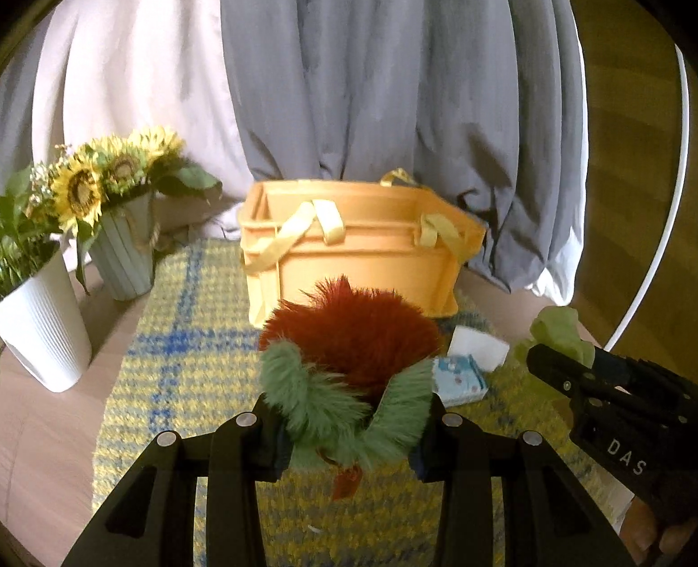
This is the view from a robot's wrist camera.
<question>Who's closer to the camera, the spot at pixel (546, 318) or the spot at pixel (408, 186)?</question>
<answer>spot at pixel (546, 318)</answer>
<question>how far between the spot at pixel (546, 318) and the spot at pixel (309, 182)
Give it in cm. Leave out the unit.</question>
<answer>37.3</answer>
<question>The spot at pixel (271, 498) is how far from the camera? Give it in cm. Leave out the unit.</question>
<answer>16.3</answer>
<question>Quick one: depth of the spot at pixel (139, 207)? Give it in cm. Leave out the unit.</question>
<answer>30.2</answer>
